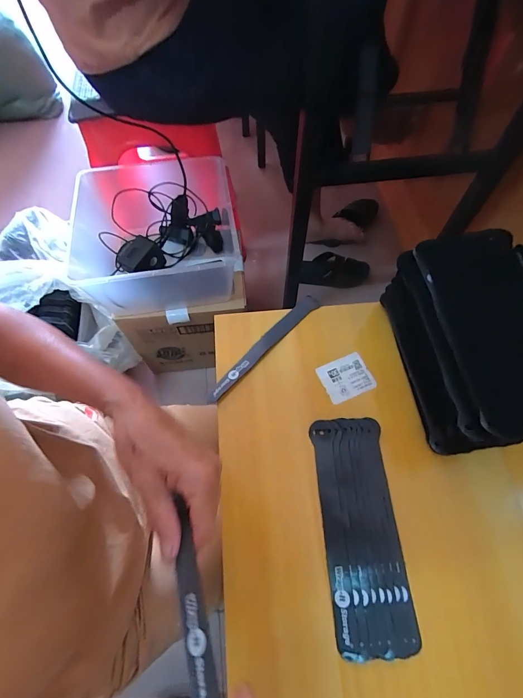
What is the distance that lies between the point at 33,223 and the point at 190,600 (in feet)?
3.08

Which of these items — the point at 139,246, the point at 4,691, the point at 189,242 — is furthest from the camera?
the point at 189,242

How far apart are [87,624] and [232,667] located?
0.12m

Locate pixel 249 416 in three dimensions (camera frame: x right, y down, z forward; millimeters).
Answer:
(-14, 77, 380)

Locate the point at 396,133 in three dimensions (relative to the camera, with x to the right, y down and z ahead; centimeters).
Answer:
(37.5, -59.6, 91.5)

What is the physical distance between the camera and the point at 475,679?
0.29 metres

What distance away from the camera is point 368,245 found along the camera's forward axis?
1135 millimetres

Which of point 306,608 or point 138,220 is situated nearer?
point 306,608

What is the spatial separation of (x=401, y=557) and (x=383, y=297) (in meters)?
0.28

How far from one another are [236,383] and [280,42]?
0.58m

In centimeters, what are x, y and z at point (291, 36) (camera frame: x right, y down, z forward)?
(4.8, -49.4, 52.3)

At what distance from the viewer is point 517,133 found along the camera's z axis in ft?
1.81

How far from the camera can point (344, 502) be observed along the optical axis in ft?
1.09

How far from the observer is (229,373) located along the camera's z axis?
0.39 m

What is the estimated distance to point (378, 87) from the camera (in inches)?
28.77

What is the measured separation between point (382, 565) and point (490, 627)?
0.382 feet

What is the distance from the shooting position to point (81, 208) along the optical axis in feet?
2.32

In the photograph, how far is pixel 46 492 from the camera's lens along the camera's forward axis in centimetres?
24.5

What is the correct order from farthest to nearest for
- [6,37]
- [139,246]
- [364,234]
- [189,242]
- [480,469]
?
[6,37]
[364,234]
[189,242]
[139,246]
[480,469]

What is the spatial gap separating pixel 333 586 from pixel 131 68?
90.9 cm

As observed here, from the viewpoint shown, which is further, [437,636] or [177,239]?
[177,239]

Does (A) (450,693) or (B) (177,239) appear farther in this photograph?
(B) (177,239)

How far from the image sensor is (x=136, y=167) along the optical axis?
699 mm
